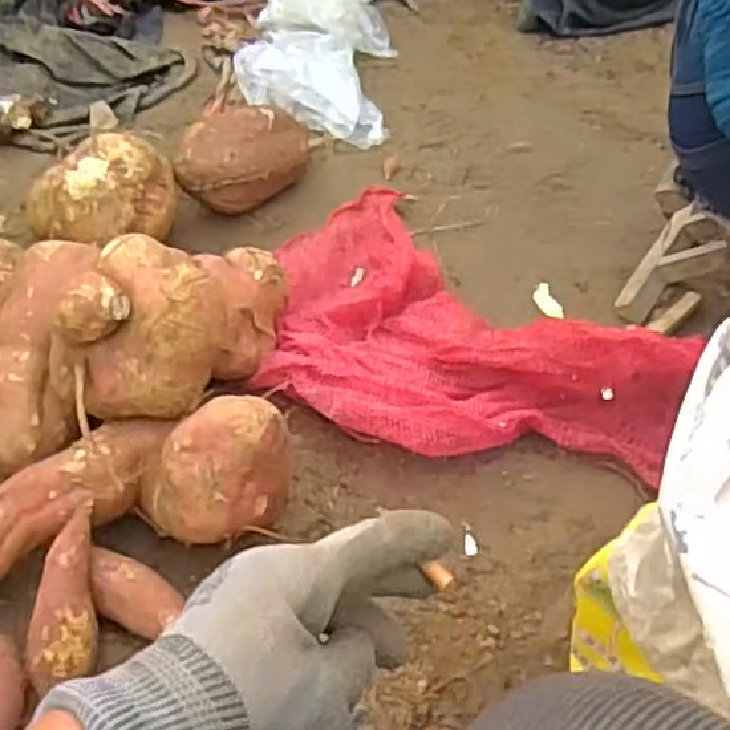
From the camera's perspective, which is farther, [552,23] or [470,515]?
[552,23]

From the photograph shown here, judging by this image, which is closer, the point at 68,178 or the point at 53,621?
the point at 53,621

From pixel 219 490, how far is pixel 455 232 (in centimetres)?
56.3

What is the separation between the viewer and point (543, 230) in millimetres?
1171

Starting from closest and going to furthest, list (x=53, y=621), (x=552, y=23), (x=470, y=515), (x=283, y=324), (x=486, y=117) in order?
1. (x=53, y=621)
2. (x=470, y=515)
3. (x=283, y=324)
4. (x=486, y=117)
5. (x=552, y=23)

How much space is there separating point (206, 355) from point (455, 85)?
819 mm

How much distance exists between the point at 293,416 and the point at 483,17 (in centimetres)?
97.9

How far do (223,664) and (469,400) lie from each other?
0.618m

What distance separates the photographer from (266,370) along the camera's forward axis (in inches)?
37.14

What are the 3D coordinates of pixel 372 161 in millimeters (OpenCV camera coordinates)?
(11, -292, 1276)

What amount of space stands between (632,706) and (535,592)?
584 millimetres

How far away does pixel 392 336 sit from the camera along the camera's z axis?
1005 mm

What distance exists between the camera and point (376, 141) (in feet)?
4.317

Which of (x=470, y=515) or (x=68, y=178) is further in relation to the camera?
(x=68, y=178)

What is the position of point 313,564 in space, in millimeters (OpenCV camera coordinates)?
(-20, 77, 349)

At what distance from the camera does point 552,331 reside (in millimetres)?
856

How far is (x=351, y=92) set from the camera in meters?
1.332

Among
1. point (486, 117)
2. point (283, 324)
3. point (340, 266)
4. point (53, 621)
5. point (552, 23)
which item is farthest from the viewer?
point (552, 23)

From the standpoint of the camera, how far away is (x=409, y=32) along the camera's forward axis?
1552 mm

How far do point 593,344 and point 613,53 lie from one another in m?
0.898

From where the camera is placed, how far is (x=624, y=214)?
3.899ft

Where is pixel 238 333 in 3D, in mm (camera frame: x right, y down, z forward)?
(-132, -33, 937)

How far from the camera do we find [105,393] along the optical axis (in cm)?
78.3
